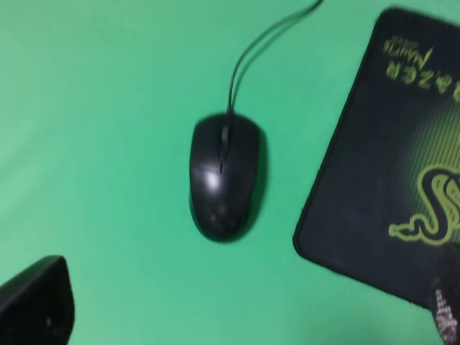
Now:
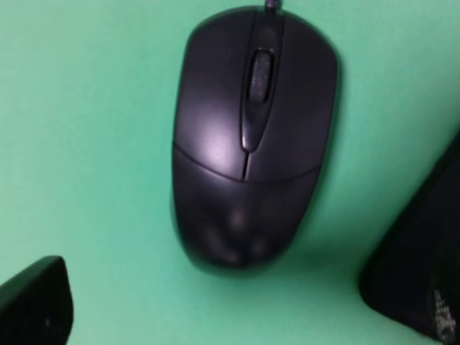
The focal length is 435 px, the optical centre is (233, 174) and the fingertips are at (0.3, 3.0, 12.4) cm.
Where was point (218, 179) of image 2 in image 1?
[209, 174]
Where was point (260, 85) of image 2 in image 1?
[225, 137]
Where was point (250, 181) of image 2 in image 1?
[224, 173]
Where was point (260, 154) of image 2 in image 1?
[227, 163]
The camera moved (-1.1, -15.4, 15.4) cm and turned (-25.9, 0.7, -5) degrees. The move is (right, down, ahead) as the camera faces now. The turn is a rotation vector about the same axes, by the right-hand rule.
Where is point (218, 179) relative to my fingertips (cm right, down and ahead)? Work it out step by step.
Same point in image 1: (209, 174)
Lens distortion: small
Without the rotation = (209, 174) rotated by (25.9, -0.7, 5) degrees = (210, -40)
Shift in y = -40 − 179 = -219 px
Pixels from centre = -40 − 174 = -214 px
Depth = (focal length × move down − pixels from centre × move ahead) / shift = (435 × (-15.4) − (-214) × 15.4) / (-219) = (-6699 − (-3295.6)) / (-219) = -3403.4 / (-219) = 15.5 cm
Right of the camera = (x − centre x) × depth / focal length = (218 − 233) × 15.5 / 435 = -0.5 cm
Down from the camera = (y − centre y) × depth / focal length = (179 − 174) × 15.5 / 435 = 0.2 cm
Offset = (right, down, depth) − fingertips = (-0.5, 0.2, 15.5) − (0.3, 3.0, 12.4) = (-0.8, -2.8, 3.1) cm
Would the fingertips close on that exact spot? no
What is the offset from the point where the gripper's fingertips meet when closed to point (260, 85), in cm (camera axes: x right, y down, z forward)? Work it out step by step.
Same point in image 1: (225, 137)
Lens distortion: small
Without the rotation = (225, 137) rotated by (25.9, -0.7, 5) degrees = (231, -86)
Shift in y = -86 − 85 = -171 px
Pixels from centre = -86 − 174 = -260 px
Depth = (focal length × move down − pixels from centre × move ahead) / shift = (435 × (-15.4) − (-260) × 15.4) / (-171) = (-6699 − (-4004)) / (-171) = -2695 / (-171) = 15.8 cm
Right of the camera = (x − centre x) × depth / focal length = (260 − 233) × 15.8 / 435 = 1.0 cm
Down from the camera = (y − centre y) × depth / focal length = (85 − 174) × 15.8 / 435 = -3.2 cm
Offset = (right, down, depth) − fingertips = (1.0, -3.2, 15.8) − (0.3, 3.0, 12.4) = (0.7, -6.2, 3.4) cm
Would the fingertips close on that exact spot? no
